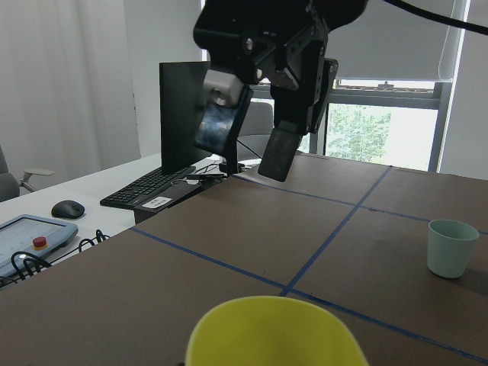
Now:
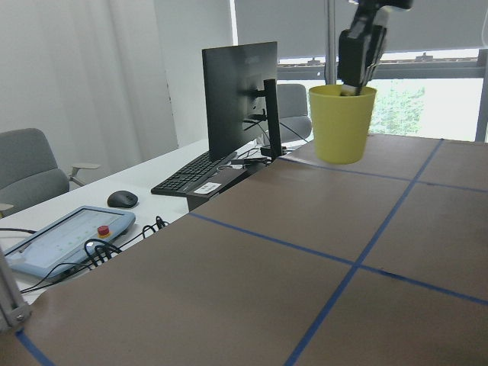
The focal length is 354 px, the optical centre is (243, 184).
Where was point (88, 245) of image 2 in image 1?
[17, 258]
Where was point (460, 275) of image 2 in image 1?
[385, 303]
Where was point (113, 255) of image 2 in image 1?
[42, 269]
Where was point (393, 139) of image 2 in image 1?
[345, 163]
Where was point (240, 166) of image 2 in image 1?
[196, 181]
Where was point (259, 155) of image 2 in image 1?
[217, 171]
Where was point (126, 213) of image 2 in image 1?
[69, 225]
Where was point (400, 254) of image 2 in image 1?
[332, 279]
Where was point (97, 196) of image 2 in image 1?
[41, 204]
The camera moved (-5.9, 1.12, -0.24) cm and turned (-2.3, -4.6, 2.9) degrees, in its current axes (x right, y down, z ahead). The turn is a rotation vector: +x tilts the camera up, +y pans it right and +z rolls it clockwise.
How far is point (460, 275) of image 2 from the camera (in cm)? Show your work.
Match in image 1: (385, 303)
Lens distortion: small
With the camera's turn undone = (385, 303) rotated by (2.3, 4.6, -2.9) degrees = (423, 283)
Disparity in x = 423 - 460 = -37 px
Pixels from centre = 423 - 243 = 180 px
Depth = (focal length * move right - pixels from centre * move ahead) / disparity = (354 * (-5.9) - 180 * (-0.24)) / (-37) = (-2088.6 - (-43.2)) / (-37) = -2045.4 / (-37) = 55.3 cm
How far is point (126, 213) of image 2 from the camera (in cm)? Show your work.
Match in image 1: (69, 225)
Lens distortion: small
With the camera's turn undone = (69, 225) rotated by (2.3, 4.6, -2.9) degrees = (105, 217)
Disparity in x = 105 - 126 = -21 px
Pixels from centre = 105 - 243 = -138 px
Depth = (focal length * move right - pixels from centre * move ahead) / disparity = (354 * (-5.9) - (-138) * (-0.24)) / (-21) = (-2088.6 - 33.12) / (-21) = -2121.72 / (-21) = 101.0 cm
